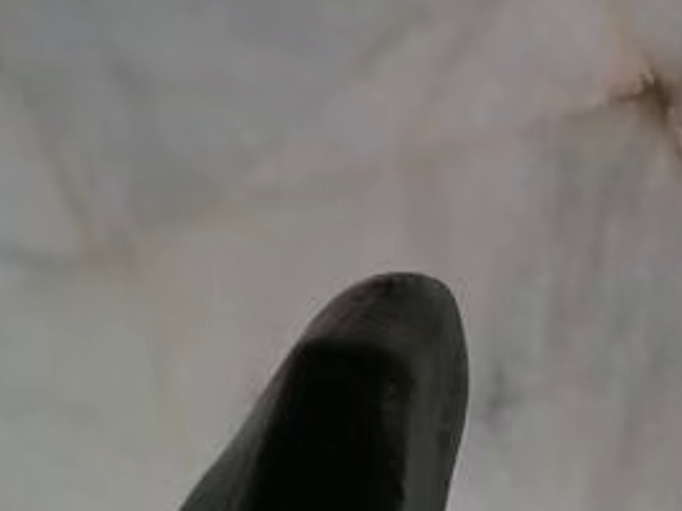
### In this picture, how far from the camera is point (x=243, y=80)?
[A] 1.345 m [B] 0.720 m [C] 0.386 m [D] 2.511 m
[B]

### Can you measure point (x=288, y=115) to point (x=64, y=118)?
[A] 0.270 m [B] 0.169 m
[B]

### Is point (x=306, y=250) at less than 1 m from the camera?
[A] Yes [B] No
[A]

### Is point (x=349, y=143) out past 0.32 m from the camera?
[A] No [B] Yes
[B]

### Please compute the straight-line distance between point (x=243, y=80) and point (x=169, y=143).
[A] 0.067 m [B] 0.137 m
[A]

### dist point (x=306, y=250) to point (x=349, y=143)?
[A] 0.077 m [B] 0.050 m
[A]

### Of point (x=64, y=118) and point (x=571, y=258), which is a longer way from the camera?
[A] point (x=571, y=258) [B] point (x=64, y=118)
[B]

